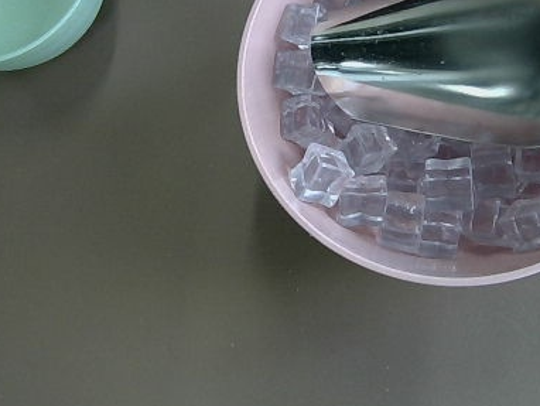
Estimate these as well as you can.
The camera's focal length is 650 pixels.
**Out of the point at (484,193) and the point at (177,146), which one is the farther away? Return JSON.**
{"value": "point at (177,146)"}

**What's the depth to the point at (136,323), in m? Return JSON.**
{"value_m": 0.405}

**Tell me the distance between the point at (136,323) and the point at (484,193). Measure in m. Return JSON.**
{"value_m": 0.219}

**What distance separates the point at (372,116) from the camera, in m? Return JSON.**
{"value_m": 0.323}

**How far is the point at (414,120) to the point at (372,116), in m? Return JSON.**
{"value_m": 0.022}

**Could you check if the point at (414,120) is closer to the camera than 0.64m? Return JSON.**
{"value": true}

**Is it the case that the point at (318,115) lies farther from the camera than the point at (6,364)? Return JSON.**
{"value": false}

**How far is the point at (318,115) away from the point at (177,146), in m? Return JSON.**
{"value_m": 0.115}

